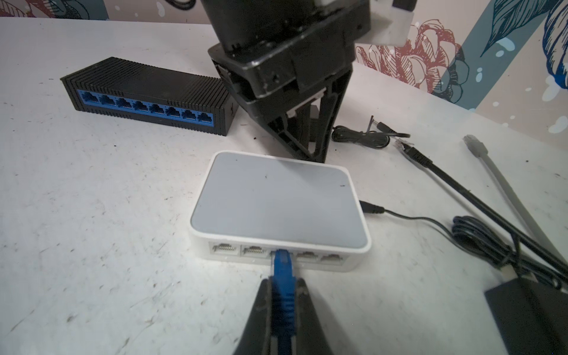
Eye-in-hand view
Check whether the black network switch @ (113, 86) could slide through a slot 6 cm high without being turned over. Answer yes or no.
Yes.

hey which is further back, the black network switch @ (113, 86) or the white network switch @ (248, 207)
The black network switch.

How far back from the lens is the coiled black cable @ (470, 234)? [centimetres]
Approximately 14.5 cm.

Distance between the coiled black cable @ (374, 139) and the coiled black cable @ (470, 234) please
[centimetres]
Approximately 11.2 cm.

